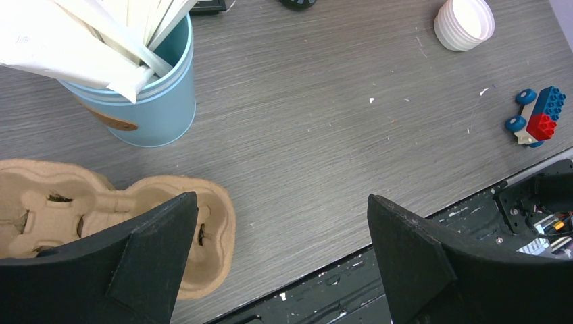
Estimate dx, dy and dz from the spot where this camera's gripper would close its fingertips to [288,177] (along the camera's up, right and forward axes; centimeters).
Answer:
(0.0, 0.6, 23.2)

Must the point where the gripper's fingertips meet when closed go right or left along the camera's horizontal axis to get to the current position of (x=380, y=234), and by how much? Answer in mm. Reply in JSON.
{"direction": "right", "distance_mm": 44}

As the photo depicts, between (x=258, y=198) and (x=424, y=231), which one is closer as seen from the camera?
(x=424, y=231)

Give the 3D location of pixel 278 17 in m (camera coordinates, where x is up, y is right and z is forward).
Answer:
(0.211, -0.011, 0.419)

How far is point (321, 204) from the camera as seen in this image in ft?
1.272

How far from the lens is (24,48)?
14.5 cm

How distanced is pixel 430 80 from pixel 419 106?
55 millimetres

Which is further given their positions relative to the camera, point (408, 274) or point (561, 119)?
point (561, 119)

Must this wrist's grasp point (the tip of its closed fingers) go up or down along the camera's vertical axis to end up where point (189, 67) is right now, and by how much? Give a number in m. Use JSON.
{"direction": "up", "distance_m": 0.095}

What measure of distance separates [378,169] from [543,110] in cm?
31.3

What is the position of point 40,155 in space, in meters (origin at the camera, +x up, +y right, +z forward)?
(0.009, -0.262, 0.308)

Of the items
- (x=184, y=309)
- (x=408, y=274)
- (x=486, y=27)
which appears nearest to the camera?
(x=408, y=274)

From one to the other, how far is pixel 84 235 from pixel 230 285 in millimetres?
164

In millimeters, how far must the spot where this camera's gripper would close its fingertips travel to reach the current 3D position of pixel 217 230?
145

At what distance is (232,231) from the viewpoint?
0.269m

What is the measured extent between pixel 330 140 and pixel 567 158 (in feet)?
1.587

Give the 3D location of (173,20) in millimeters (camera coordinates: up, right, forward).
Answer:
(111, -87, 224)

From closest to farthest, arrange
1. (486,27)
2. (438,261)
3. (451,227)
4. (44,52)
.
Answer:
(438,261) < (44,52) < (451,227) < (486,27)

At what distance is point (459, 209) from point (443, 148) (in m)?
0.099

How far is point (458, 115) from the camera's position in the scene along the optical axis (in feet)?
1.586

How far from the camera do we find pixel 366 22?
46.4 cm

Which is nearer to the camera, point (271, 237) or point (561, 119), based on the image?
point (271, 237)

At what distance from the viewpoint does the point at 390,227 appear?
0.383 feet

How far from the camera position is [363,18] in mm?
464

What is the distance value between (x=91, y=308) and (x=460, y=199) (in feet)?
1.642

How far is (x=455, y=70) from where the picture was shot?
1.642 feet

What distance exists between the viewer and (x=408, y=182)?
0.432 m
